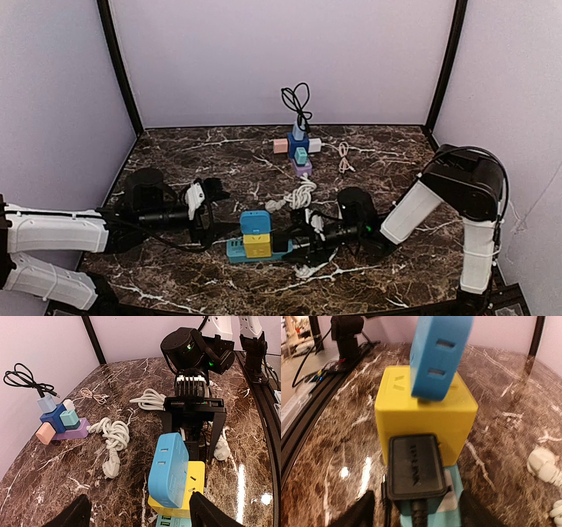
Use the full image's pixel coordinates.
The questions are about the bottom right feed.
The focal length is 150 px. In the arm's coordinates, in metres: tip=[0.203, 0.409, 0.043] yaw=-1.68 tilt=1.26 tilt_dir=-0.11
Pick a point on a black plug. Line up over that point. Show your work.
Black plug: pixel (415, 467)
Where the gripper would land: (417, 498)
Offset right in the image ≈ -0.001 m
Offset up in the image ≈ 0.004 m
Image right, in the arm's axes = (cos(yaw), sin(yaw)) = (cos(-1.68), sin(-1.68)) = (-0.109, -0.994)
Image up, in the arm's axes = (-sin(yaw), cos(yaw)) = (0.994, -0.109)
Move = offset right × image right + offset up × image up = -0.001 × (-0.109, -0.994) + 0.004 × (0.994, -0.109) = (0.004, 0.001) m
New position = tip + move = (0.203, 0.409) + (0.004, 0.001) = (0.207, 0.410) m
Distance to move = √(0.004² + 0.001²) = 0.004 m
Already lined up (within 0.02 m)? 0.004 < 0.02, so yes
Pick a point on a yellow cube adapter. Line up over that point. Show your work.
Yellow cube adapter: pixel (426, 415)
Where the gripper would land: (417, 498)
Offset right in the image ≈ 0.004 m
Offset up in the image ≈ 0.027 m
Image right, in the arm's axes = (cos(yaw), sin(yaw)) = (cos(-1.68), sin(-1.68)) = (-0.109, -0.994)
Image up, in the arm's axes = (-sin(yaw), cos(yaw)) = (0.994, -0.109)
Move = offset right × image right + offset up × image up = 0.004 × (-0.109, -0.994) + 0.027 × (0.994, -0.109) = (0.026, -0.007) m
New position = tip + move = (0.203, 0.409) + (0.026, -0.007) = (0.229, 0.402) m
Distance to move = √(0.026² + (-0.007)²) = 0.027 m
Already lined up (within 0.02 m)? 0.027 ≥ 0.02, so no
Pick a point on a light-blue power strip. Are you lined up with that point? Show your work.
Light-blue power strip: pixel (450, 516)
Where the gripper would land: (417, 498)
Offset right in the image ≈ 0.028 m
Offset up in the image ≈ -0.007 m
Image right, in the arm's axes = (cos(yaw), sin(yaw)) = (cos(-1.68), sin(-1.68)) = (-0.109, -0.994)
Image up, in the arm's axes = (-sin(yaw), cos(yaw)) = (0.994, -0.109)
Move = offset right × image right + offset up × image up = 0.028 × (-0.109, -0.994) + (-0.007) × (0.994, -0.109) = (-0.010, -0.027) m
New position = tip + move = (0.203, 0.409) + (-0.010, -0.027) = (0.193, 0.382) m
Distance to move = √((-0.010)² + (-0.027)²) = 0.029 m
Lined up (within 0.02 m)? 0.029 ≥ 0.02, so no
